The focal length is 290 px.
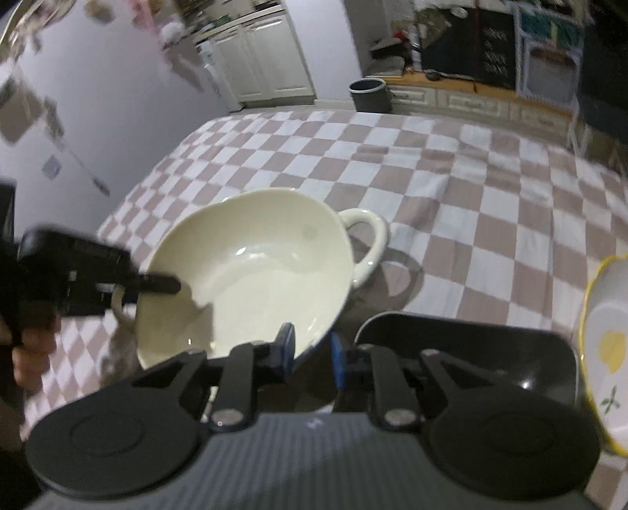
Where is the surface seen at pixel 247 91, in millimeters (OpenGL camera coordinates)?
(-635, 1645, -2344)

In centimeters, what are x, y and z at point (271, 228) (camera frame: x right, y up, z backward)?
(-3.8, 3.3, -25.2)

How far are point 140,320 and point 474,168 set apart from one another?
348 millimetres

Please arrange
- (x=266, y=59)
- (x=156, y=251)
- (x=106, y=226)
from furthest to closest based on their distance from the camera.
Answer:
(x=266, y=59)
(x=106, y=226)
(x=156, y=251)

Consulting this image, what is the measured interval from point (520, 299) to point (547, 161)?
193 millimetres

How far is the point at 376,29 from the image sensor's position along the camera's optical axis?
159.2 centimetres

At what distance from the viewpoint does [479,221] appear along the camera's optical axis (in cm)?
23.0

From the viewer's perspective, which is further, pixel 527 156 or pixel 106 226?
pixel 106 226

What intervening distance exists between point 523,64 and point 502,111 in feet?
1.21

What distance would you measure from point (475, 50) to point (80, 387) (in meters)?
2.10

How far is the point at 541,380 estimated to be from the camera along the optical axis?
132 millimetres

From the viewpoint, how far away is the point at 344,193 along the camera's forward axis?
11.58 inches

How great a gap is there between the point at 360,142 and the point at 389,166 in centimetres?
6.7

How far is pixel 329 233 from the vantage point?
0.692 feet

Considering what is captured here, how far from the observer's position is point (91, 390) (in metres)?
0.23

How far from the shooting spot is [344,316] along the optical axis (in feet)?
0.71

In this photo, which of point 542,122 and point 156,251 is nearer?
point 156,251

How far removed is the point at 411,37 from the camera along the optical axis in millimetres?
1443

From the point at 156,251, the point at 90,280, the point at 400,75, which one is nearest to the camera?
the point at 90,280

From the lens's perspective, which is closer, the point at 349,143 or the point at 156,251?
the point at 156,251

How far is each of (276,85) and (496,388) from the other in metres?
2.65

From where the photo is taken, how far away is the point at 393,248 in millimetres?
240

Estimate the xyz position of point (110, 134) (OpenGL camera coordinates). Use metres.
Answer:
(-0.663, 0.425, -0.699)
